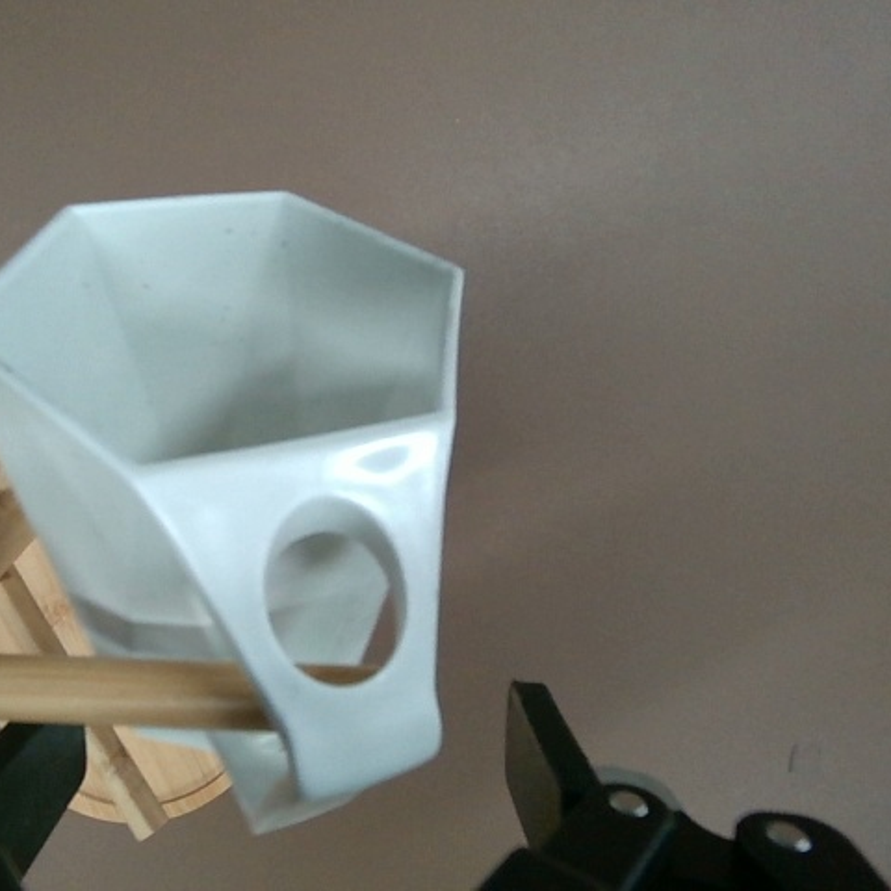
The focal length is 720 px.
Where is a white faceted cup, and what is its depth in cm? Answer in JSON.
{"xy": [225, 390], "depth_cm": 19.5}
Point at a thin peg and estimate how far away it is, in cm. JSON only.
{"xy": [58, 682], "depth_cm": 11.2}
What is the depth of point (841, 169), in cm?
43.7
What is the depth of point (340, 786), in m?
0.105
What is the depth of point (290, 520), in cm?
9.9
